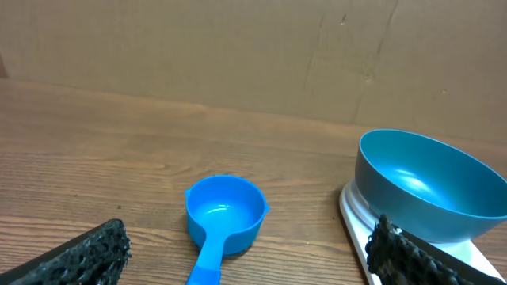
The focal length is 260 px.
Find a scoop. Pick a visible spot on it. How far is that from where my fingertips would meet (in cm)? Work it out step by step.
Where the fingertips would meet: pixel (252, 234), depth: about 9.5 cm
Scoop: pixel (223, 213), depth: about 31.4 cm
Ahead = object depth - fingertip depth = 31.4 - 9.5 = 21.9 cm
Right of the fingertips: about -3.7 cm
Down from the fingertips: about 5.2 cm
Straight-line distance = sqrt(ahead^2 + right^2 + down^2) = sqrt(21.9^2 + (-3.7)^2 + 5.2^2) = 22.8 cm
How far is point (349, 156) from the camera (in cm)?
49.9
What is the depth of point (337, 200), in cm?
38.1
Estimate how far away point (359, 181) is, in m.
0.312
